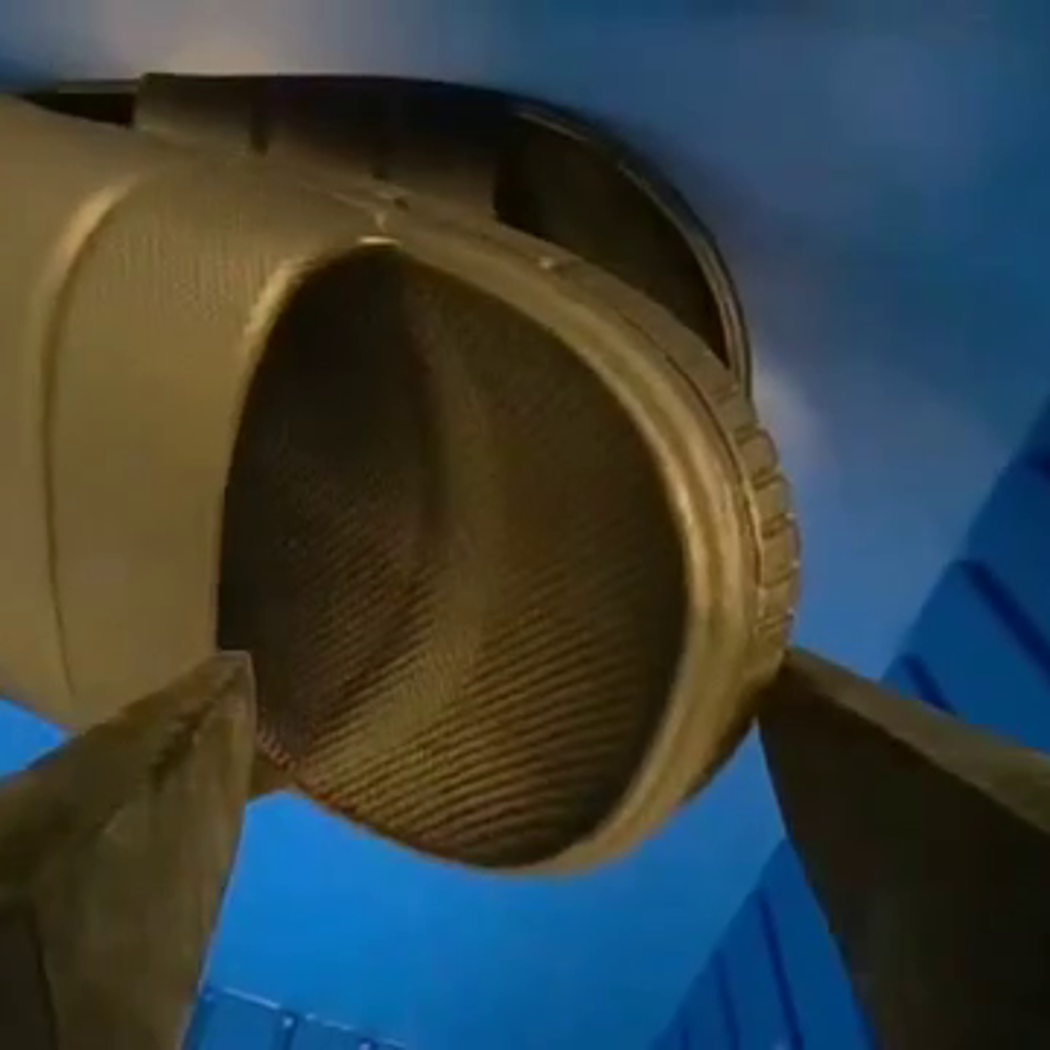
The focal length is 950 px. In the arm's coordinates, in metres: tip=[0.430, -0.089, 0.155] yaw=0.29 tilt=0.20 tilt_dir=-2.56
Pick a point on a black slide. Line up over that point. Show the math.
Black slide: pixel (205, 380)
Going straight down, the gripper lands at: (574, 377)
Gap right in the image ≈ -0.046 m
Gap up in the image ≈ 0.028 m
Image right, in the arm's axes = (cos(yaw), sin(yaw)) = (cos(0.29), sin(0.29)) = (0.958, 0.286)
Image up, in the arm's axes = (-sin(yaw), cos(yaw)) = (-0.286, 0.958)
Move = gap right · image right + gap up · image up = -0.046 · (0.958, 0.286) + 0.028 · (-0.286, 0.958) = (-0.052, 0.014) m
New position = tip + move = (0.430, -0.089) + (-0.052, 0.014) = (0.378, -0.075) m
Distance to move = √((-0.052)² + 0.014²) = 0.054 m
Lined up before the move (within 0.02 m)? 0.054 ≥ 0.02, so no
